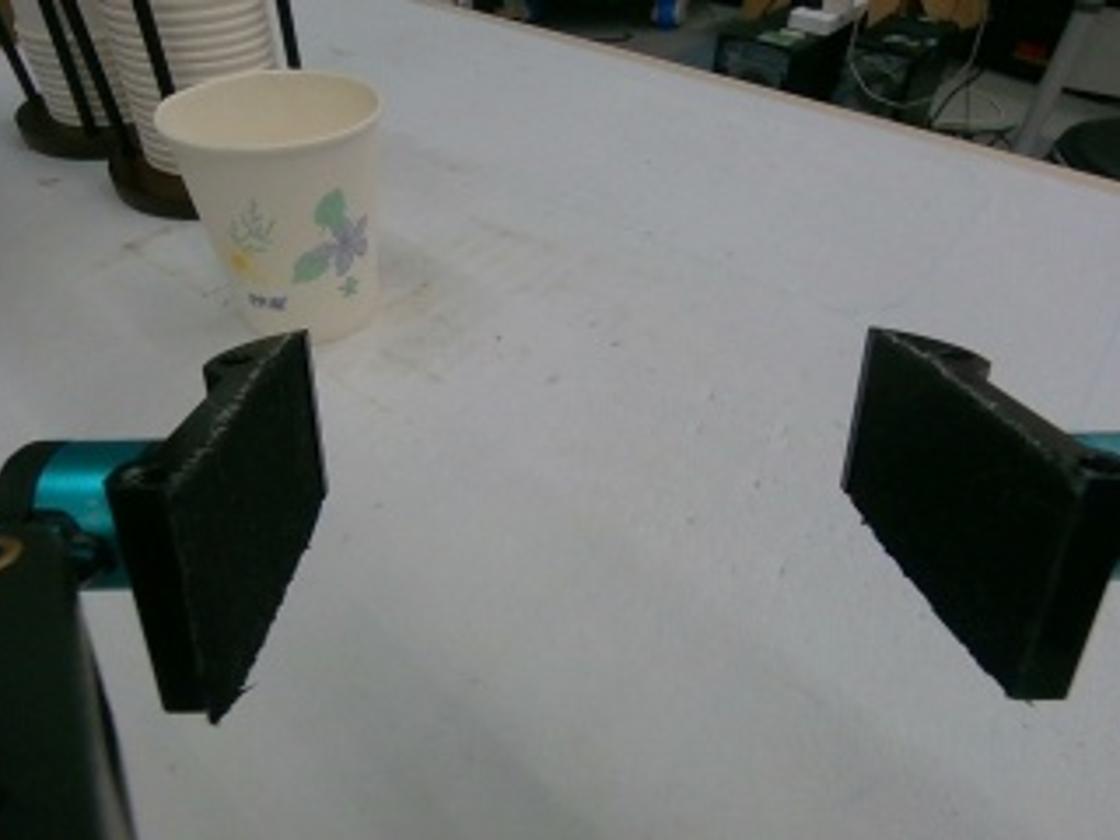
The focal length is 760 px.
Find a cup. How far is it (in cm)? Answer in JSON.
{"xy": [278, 197], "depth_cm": 23.9}
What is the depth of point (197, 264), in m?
0.329
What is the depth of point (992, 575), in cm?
8.4
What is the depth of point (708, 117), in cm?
45.9
